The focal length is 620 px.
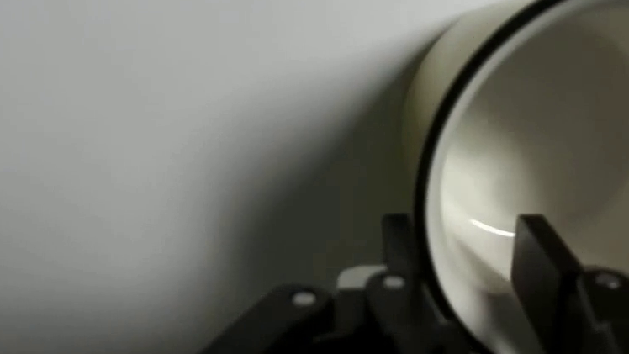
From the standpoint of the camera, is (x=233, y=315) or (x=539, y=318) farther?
(x=233, y=315)

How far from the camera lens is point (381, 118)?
0.215m

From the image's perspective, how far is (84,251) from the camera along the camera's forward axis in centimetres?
23.5

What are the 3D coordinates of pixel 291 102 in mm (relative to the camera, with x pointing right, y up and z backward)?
(-8, 26, -214)

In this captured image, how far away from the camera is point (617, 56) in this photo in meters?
0.193

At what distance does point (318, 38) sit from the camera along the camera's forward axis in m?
0.207

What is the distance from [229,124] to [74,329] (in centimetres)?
10.4

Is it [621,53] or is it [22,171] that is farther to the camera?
[22,171]

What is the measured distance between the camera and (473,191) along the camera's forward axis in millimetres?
215

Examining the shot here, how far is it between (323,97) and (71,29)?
8.6 cm

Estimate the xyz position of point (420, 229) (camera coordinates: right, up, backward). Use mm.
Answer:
(24, -12, -139)

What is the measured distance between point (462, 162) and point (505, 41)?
96mm

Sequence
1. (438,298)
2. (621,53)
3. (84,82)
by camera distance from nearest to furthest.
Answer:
(438,298)
(621,53)
(84,82)

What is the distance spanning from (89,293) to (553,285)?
17.6cm

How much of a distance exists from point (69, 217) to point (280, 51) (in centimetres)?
9.9

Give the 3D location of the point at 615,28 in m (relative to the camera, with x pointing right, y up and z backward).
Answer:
(0.093, 0.046, -0.186)

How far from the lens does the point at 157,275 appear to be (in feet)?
0.778

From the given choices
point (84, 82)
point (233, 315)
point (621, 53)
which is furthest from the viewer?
point (233, 315)

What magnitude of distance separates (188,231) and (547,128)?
13.4 centimetres

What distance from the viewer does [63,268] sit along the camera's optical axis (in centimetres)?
23.8

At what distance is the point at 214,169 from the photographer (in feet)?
0.732

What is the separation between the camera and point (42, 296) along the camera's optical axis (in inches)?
9.52

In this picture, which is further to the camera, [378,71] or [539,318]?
[378,71]
